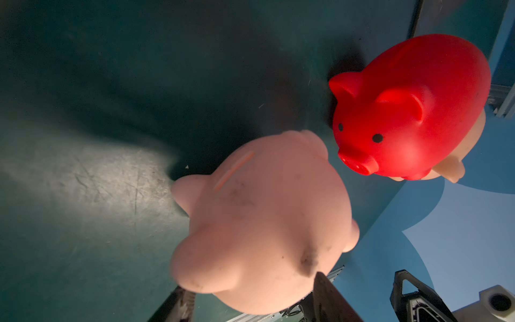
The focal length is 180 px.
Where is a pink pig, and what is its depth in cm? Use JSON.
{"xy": [274, 228], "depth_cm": 9.2}
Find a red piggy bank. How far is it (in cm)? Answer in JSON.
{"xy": [410, 106], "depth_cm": 12.4}
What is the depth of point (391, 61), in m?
0.14
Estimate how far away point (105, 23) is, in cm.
7.9
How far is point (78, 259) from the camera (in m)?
0.12
